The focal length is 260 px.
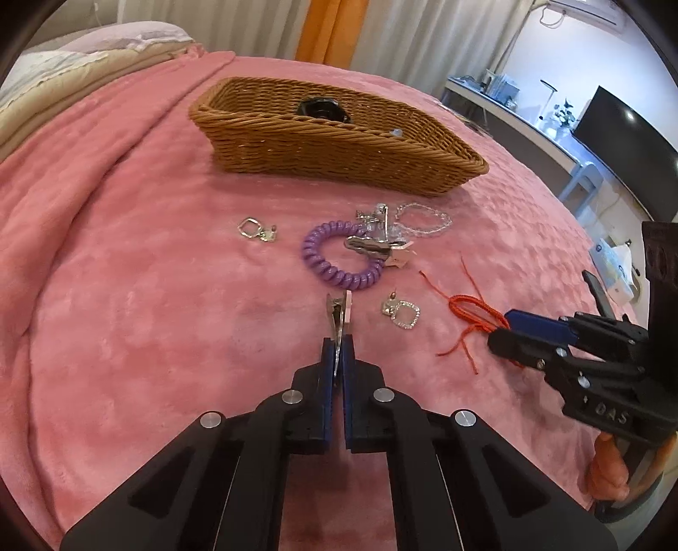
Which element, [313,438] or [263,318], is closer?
[313,438]

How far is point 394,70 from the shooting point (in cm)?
152.6

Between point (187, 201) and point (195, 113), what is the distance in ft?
0.212

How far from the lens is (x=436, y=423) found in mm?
70

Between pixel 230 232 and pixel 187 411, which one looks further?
pixel 230 232

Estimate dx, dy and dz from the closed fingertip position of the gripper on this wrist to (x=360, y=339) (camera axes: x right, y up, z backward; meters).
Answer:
(0.012, 0.005, -0.001)

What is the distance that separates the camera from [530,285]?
210 millimetres

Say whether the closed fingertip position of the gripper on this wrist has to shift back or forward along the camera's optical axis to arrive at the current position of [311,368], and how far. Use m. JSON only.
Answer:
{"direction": "back", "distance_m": 0.034}

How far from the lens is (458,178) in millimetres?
226

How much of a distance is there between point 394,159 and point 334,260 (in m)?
0.112

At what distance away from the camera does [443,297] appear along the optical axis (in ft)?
0.544

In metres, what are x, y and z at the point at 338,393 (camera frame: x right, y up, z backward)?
(0.000, -0.049, -0.107)

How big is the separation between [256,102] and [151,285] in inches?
10.51

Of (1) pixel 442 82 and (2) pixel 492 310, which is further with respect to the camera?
(1) pixel 442 82

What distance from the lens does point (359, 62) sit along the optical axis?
4.747 feet

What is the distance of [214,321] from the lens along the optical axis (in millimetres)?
115

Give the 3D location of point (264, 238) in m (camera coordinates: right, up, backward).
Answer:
(-0.046, 0.026, -0.157)

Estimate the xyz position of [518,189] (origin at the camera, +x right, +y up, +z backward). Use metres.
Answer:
(0.366, 0.185, -0.414)

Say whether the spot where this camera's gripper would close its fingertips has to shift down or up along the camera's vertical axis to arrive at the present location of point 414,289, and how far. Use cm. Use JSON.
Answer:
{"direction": "up", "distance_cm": 2.9}

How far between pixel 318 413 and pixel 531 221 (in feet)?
1.402

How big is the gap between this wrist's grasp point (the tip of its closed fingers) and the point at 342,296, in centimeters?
3.0

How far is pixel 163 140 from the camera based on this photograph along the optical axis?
0.676 ft

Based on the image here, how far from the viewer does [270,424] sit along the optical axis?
0.066 metres

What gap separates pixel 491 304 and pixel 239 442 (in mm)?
187

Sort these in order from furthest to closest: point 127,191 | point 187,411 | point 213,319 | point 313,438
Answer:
point 127,191, point 213,319, point 187,411, point 313,438

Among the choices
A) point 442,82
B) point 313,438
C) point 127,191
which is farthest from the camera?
point 442,82

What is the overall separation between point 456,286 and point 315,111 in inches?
7.94
